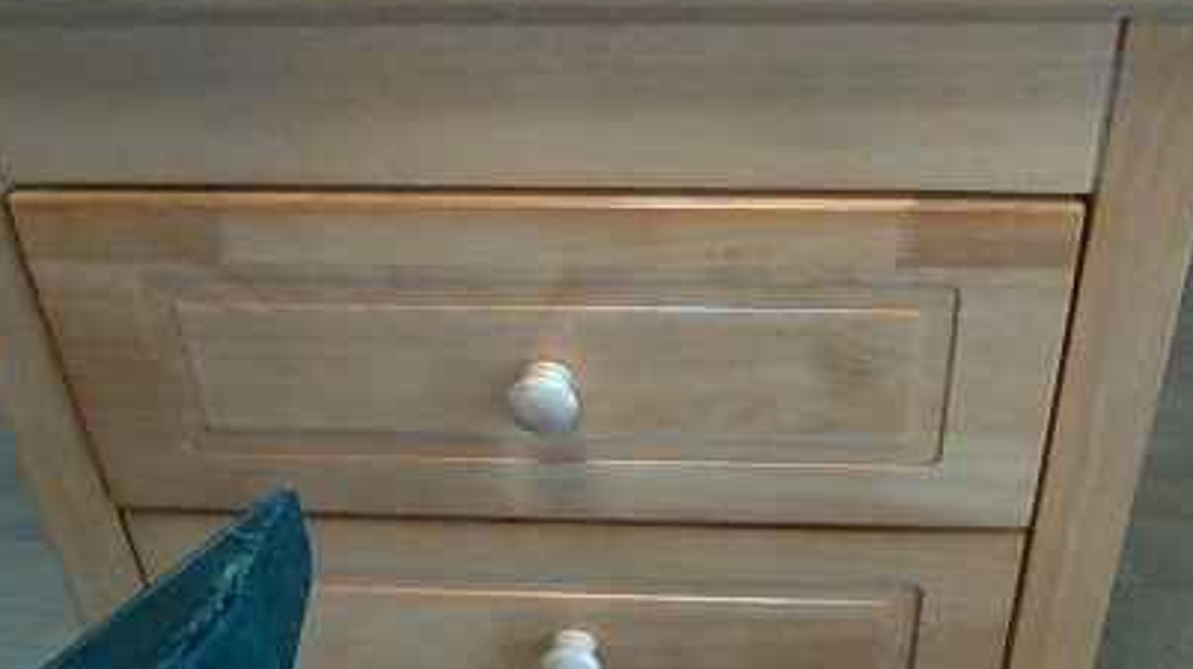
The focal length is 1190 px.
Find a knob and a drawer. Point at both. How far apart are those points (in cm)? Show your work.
Knob: pixel (545, 405), depth ≈ 42.3 cm
Drawer: pixel (777, 361), depth ≈ 42.7 cm
Gap in the image plane ≈ 8.4 cm
Depth gap = 42.7 − 42.3 = 0.4 cm
Distance = √(gap in the image plane² + depth gap²) = √(8.4² + 0.4²) = 8.4 cm
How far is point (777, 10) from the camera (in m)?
0.355
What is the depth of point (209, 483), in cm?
47.4
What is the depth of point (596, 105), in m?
0.382
